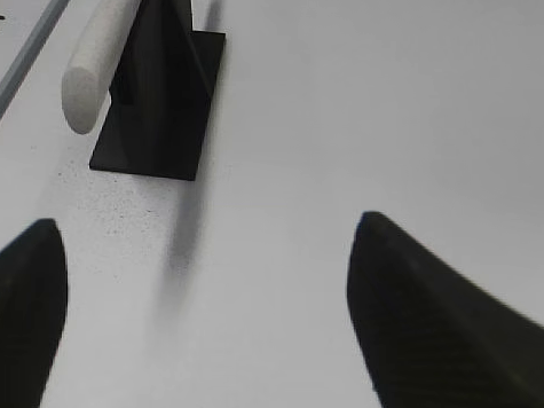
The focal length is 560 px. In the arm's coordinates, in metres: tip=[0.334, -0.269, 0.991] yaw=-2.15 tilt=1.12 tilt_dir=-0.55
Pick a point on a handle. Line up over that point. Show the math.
Handle: at (101, 37)
Spot straight below the gripper: below the picture
Offset right in the picture ≈ -0.053 m
Offset up in the picture ≈ 0.158 m
Picture right, in the arm's axes = (cos(yaw), sin(yaw)) = (cos(-2.15), sin(-2.15)) = (-0.547, -0.837)
Picture up, in the arm's axes = (-sin(yaw), cos(yaw)) = (0.837, -0.547)
Move = offset right × picture right + offset up × picture up = -0.053 × (-0.547, -0.837) + 0.158 × (0.837, -0.547) = (0.161, -0.042) m
New position = tip + move = (0.334, -0.269) + (0.161, -0.042) = (0.495, -0.311) m
Distance to move = √(0.161² + (-0.042)²) = 0.166 m
Lined up before the move (within 0.02 m)? 0.166 ≥ 0.02, so no
